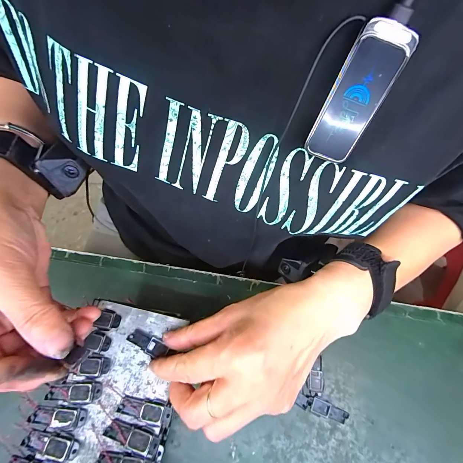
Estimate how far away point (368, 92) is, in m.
0.135
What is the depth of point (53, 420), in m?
0.199
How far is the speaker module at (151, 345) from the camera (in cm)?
22.5
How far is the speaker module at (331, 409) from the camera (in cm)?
26.1
